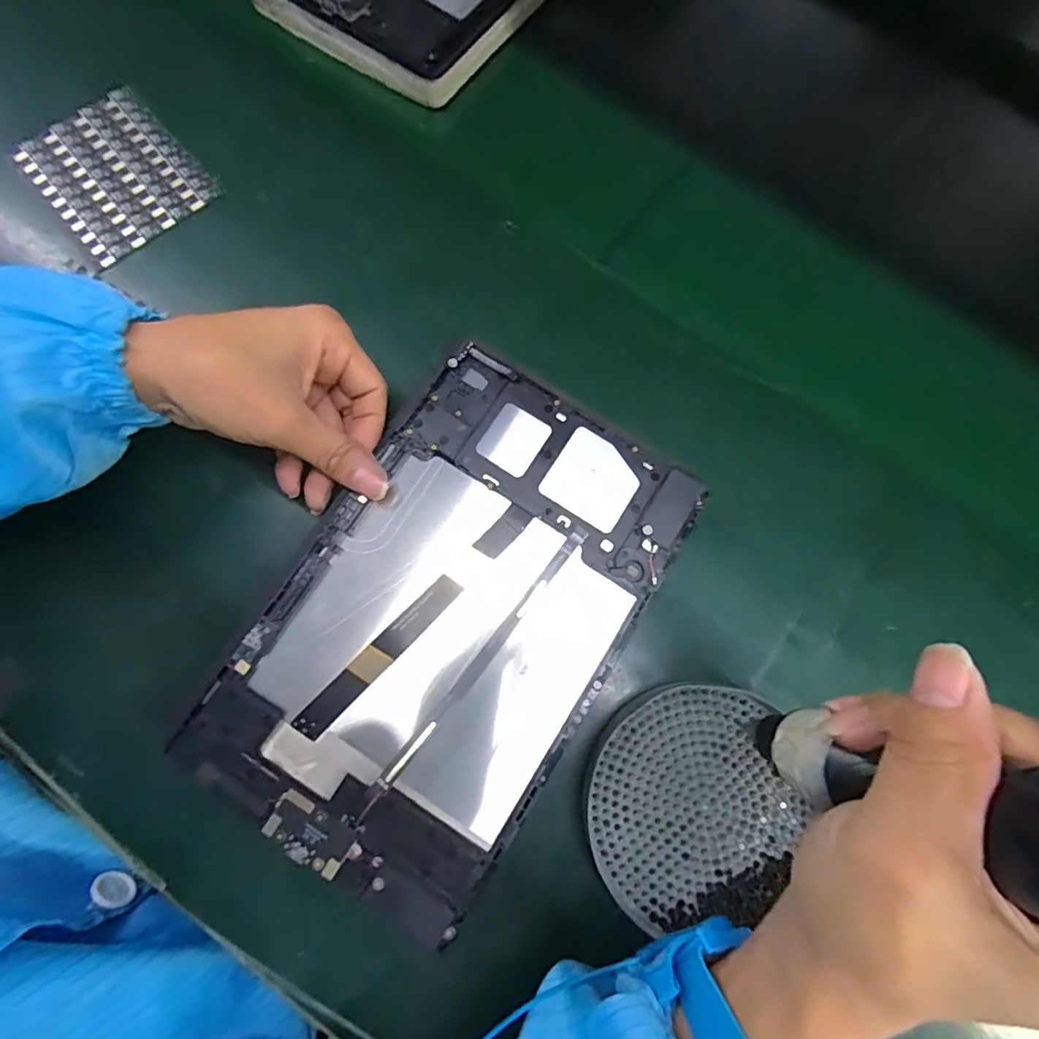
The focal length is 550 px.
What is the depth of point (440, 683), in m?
0.256
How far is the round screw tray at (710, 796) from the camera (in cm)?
26.7
